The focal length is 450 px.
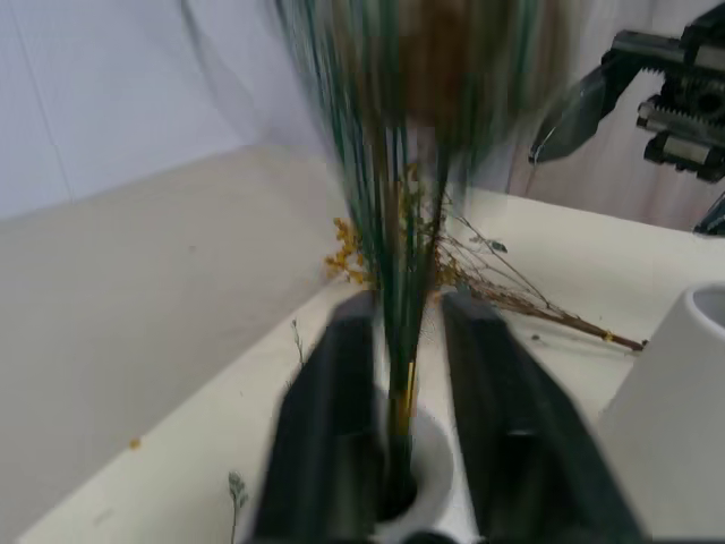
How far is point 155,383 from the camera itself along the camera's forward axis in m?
0.32

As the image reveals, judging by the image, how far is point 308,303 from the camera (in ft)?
1.35

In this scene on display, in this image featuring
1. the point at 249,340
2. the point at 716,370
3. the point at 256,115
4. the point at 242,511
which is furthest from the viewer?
the point at 256,115

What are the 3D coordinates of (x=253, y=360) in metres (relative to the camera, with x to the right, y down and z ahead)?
(-0.084, 0.067, 0.344)

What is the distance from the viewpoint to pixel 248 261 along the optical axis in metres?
0.48

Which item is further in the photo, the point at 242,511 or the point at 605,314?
the point at 605,314

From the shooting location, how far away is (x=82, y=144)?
23.05 inches

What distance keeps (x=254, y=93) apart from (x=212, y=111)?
10.6 centimetres

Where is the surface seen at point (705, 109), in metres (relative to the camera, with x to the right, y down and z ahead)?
(0.152, -0.073, 0.194)

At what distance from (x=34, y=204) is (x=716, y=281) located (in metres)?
0.68

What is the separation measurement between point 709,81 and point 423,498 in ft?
0.69

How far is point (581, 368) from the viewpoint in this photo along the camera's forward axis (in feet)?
1.12

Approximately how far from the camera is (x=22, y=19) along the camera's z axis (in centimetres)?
49.3

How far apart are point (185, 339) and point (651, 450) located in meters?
0.32

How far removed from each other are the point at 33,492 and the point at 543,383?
11.58 inches

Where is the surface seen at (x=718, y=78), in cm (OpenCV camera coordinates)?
(15.1, -8.3, 18.5)

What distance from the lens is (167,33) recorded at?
65.6cm

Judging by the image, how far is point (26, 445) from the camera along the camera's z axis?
269mm

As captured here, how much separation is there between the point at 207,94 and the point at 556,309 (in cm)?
65.4

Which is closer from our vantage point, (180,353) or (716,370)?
(716,370)

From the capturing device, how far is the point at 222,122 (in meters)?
0.80

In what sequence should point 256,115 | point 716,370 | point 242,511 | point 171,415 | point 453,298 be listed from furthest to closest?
point 256,115, point 171,415, point 242,511, point 716,370, point 453,298

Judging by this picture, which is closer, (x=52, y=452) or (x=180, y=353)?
(x=52, y=452)
